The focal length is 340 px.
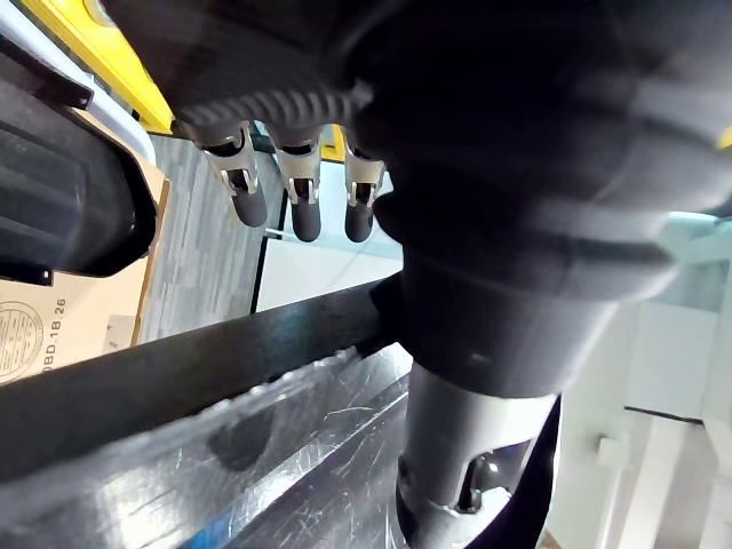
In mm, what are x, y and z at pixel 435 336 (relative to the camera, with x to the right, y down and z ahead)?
(14, 11, 77)

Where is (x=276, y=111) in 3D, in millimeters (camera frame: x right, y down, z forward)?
(-22, -40, 79)

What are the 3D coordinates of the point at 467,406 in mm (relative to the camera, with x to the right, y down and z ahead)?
(22, 28, 82)

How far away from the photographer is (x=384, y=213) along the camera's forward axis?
0.07 metres

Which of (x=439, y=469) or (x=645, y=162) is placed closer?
(x=645, y=162)

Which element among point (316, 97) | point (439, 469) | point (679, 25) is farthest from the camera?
point (439, 469)

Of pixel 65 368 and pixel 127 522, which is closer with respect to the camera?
pixel 127 522

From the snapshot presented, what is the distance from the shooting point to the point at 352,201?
178 mm

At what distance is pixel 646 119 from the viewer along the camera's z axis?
1.88 inches

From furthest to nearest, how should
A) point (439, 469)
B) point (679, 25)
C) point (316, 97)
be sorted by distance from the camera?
point (439, 469), point (316, 97), point (679, 25)

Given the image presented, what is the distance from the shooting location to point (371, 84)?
62 mm

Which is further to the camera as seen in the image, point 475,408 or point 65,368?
point 65,368

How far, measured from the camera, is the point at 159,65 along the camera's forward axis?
7.1 cm

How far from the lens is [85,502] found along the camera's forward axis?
0.09 m

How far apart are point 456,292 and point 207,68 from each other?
0.07 meters

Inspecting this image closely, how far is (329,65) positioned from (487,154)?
0.03 metres

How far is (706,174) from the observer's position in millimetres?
54

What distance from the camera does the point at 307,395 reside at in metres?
0.10

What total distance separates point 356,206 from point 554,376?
128 millimetres

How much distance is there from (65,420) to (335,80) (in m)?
0.11

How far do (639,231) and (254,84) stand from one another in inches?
3.14

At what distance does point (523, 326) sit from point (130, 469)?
0.10 metres

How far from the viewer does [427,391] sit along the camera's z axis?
8.8 cm
